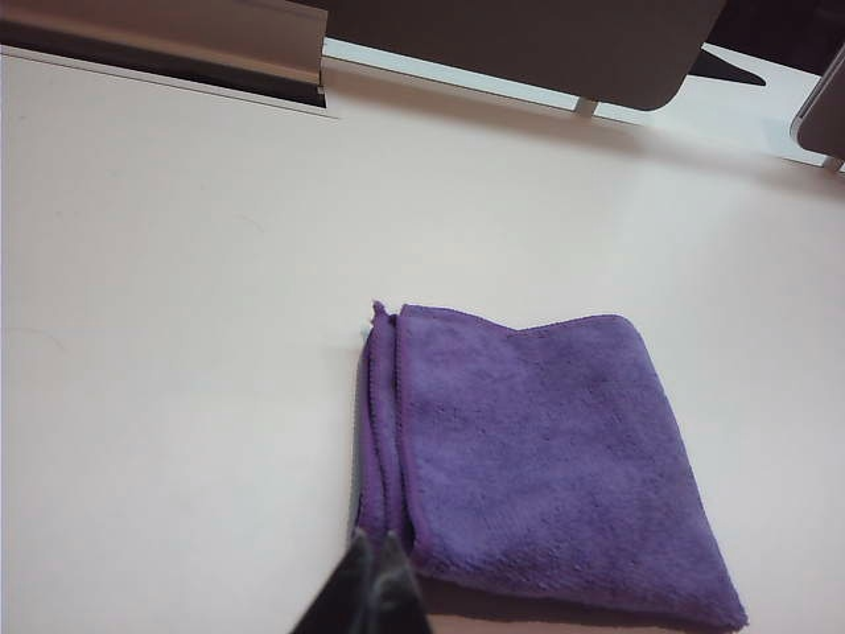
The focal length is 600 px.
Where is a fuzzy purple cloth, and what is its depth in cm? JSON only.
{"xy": [541, 456], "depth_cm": 24.6}
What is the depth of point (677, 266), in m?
0.467
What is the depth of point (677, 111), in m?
0.835
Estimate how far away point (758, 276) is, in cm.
49.5
